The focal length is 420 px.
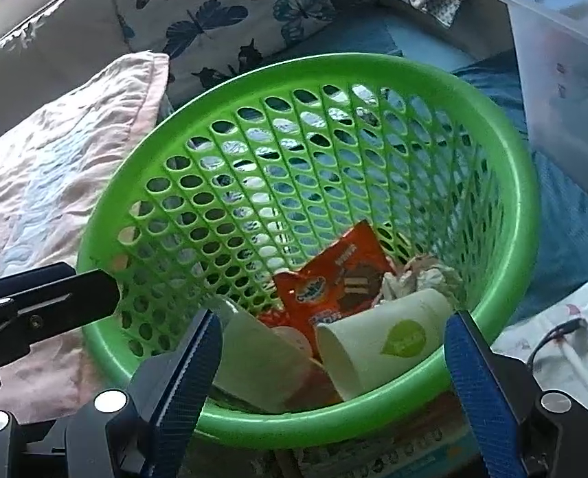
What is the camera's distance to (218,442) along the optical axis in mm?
156

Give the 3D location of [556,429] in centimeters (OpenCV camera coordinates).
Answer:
(4.8, 3.8, 6.3)

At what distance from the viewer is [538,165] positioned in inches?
21.06

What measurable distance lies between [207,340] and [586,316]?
0.443m

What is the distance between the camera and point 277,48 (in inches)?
43.32

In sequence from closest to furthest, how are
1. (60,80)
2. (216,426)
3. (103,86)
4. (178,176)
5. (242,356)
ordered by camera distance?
(216,426), (242,356), (178,176), (103,86), (60,80)

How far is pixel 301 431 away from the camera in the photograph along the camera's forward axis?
147 millimetres

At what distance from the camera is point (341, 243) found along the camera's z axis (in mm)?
398

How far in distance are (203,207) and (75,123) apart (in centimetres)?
25.4

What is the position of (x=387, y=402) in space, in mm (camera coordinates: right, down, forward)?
(33, 61, 145)

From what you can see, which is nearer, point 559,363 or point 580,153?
point 559,363

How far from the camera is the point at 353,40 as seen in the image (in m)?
0.997

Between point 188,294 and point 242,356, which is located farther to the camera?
point 188,294

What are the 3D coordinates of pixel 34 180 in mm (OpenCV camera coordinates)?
(-283, -57, 395)

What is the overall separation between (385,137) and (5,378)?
0.329m

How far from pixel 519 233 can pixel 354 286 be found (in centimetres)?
22.0

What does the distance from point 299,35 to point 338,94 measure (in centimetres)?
91.1

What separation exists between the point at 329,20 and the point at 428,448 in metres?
1.147

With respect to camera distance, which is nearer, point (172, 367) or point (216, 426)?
point (172, 367)

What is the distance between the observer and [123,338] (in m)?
0.215

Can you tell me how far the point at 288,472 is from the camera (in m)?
0.346

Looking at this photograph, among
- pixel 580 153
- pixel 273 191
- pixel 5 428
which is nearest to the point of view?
pixel 5 428

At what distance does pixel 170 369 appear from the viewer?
0.305 feet
